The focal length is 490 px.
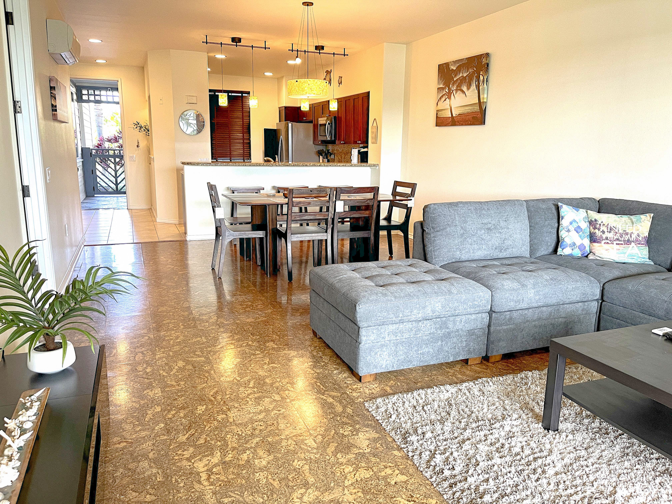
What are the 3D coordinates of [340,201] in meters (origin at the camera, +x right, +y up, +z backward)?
(0.04, 0.47, -4.59)

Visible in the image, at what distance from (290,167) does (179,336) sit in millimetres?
4162

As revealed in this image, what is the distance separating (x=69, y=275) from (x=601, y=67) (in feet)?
16.5

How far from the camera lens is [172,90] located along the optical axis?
296 inches

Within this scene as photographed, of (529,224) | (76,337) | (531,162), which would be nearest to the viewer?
(76,337)

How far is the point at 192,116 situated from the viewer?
771cm

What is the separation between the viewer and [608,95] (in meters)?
4.06

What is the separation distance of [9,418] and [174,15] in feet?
17.0

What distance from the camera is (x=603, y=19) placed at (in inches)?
160

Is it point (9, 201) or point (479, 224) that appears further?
point (479, 224)

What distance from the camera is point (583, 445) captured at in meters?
2.02

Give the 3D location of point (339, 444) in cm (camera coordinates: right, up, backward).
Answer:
(2, -80, -203)

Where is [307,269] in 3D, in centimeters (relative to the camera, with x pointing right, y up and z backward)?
(-30, -18, -507)

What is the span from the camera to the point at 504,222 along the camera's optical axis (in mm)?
3514

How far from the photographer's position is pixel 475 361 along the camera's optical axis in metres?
2.83

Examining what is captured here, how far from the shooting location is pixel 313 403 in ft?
7.76

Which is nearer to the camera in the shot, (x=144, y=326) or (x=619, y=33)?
(x=144, y=326)

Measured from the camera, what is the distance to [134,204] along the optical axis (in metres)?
9.78

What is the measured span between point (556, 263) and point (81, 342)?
10.5ft

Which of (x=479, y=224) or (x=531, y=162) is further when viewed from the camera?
(x=531, y=162)

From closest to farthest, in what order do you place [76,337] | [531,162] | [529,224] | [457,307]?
1. [457,307]
2. [76,337]
3. [529,224]
4. [531,162]

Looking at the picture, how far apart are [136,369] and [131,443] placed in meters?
0.73

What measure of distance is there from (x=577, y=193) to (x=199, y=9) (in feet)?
14.0
